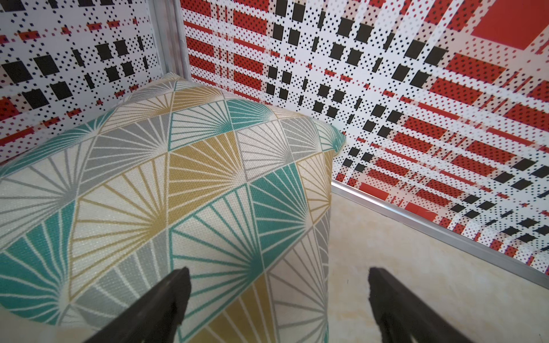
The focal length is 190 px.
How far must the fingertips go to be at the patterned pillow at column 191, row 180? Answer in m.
0.119 meters
